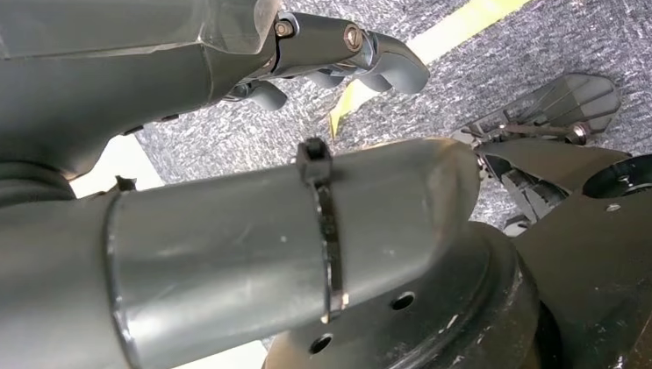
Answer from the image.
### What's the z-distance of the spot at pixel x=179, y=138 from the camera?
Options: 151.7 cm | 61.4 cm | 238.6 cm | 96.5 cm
96.5 cm

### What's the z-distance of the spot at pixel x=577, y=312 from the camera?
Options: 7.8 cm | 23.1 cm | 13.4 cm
13.4 cm

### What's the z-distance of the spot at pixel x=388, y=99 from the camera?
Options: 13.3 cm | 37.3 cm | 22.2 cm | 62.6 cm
62.6 cm

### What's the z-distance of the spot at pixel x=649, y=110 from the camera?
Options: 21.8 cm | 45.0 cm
45.0 cm

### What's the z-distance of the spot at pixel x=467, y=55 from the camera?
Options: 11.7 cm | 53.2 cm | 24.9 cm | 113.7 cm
53.2 cm

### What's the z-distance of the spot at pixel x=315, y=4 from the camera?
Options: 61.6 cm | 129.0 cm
61.6 cm

